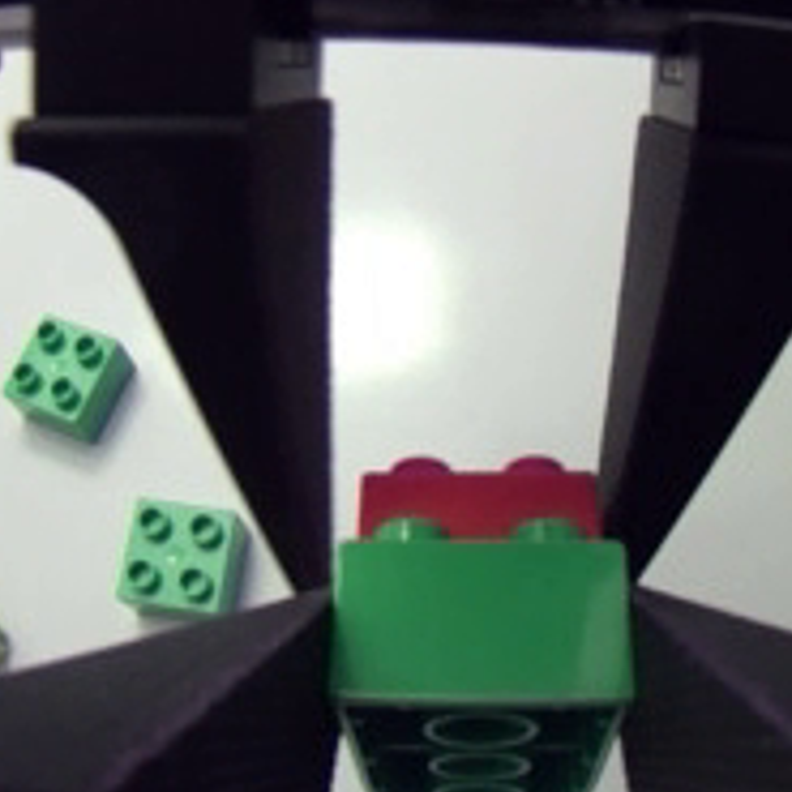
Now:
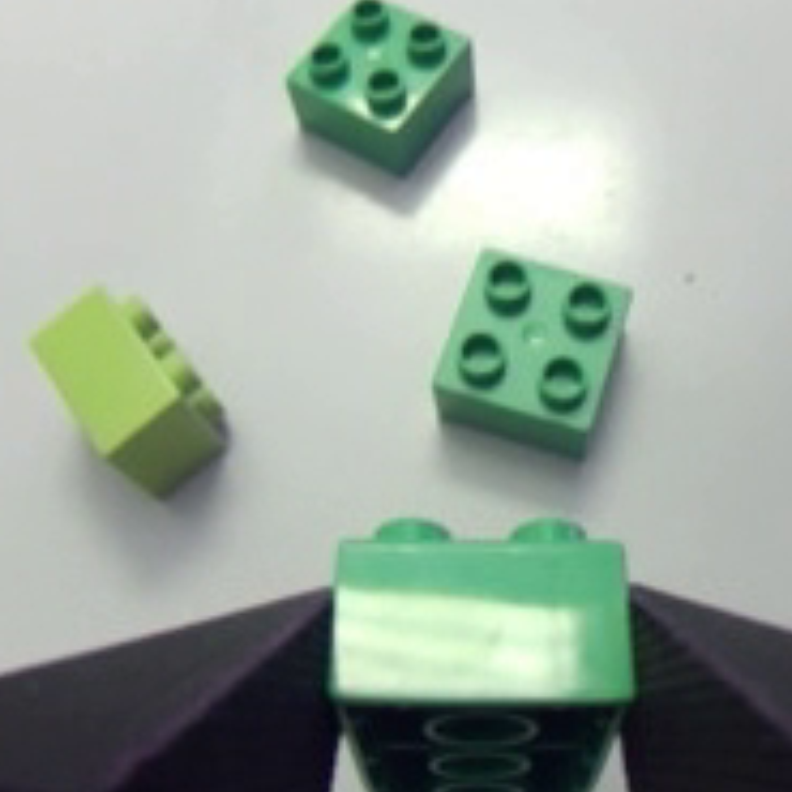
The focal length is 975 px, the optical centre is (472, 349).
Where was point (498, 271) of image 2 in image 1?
[145, 515]
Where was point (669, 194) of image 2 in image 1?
hidden
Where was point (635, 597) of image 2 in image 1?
on the gripper
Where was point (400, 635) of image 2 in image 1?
moved
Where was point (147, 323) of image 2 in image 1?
out of view
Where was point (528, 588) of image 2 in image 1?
moved
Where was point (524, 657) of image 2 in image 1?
moved
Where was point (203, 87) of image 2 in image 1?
out of view
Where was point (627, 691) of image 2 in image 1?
on the gripper
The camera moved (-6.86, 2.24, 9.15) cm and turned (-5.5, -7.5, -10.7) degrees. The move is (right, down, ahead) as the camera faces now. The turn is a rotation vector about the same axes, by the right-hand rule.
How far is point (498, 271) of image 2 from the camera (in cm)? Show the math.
In image 1: (145, 515)
Lens distortion: too large to triangulate
Depth by eye ≈ 19.0 cm
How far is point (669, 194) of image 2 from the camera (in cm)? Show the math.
In image 1: hidden, so can't triangulate
Depth by eye ≈ 21.9 cm
